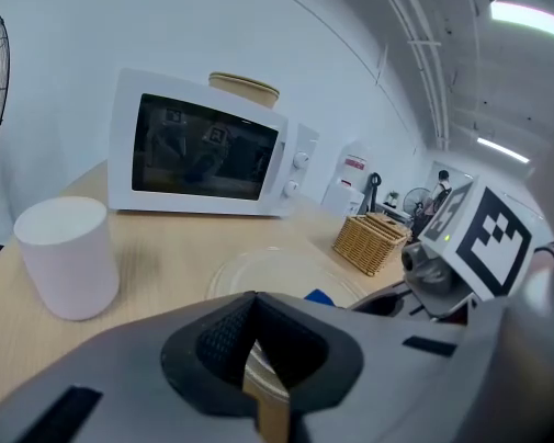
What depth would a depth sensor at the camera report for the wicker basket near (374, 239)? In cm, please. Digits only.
34.7
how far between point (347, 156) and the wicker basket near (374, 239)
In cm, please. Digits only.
149.8
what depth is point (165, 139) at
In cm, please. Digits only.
22.0
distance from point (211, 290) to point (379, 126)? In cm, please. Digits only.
249.6
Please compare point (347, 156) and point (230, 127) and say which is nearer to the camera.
point (230, 127)
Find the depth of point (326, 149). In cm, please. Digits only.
147.1
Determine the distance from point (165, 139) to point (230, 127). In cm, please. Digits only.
12.2
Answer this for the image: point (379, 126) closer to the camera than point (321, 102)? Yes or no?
no
